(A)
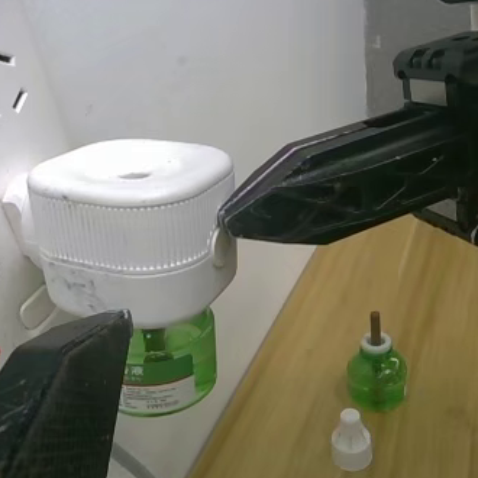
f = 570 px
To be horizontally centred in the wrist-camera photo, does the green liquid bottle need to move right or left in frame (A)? Right.
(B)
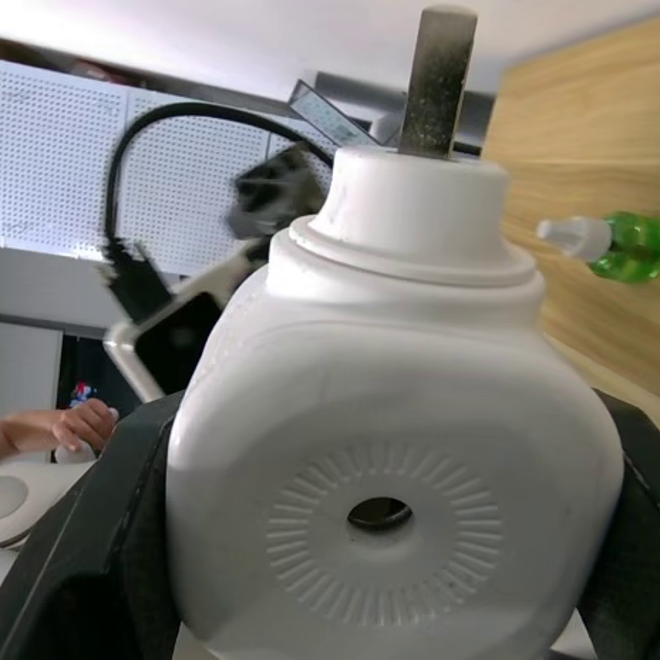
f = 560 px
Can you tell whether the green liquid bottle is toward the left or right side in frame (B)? Right.
